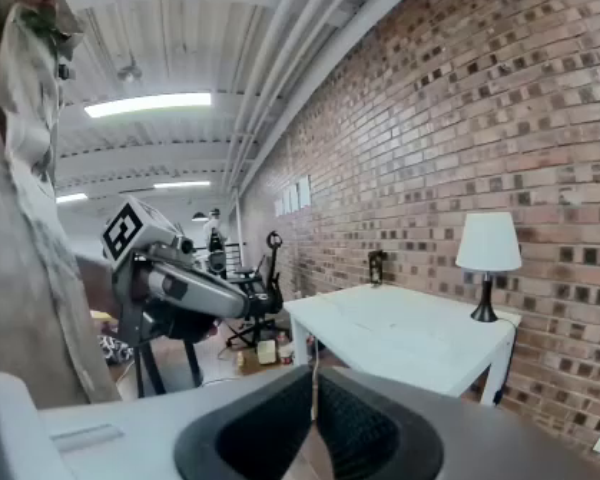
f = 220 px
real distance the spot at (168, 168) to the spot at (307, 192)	13ft
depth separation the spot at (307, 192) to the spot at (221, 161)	7ft
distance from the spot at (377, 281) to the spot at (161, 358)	7ft
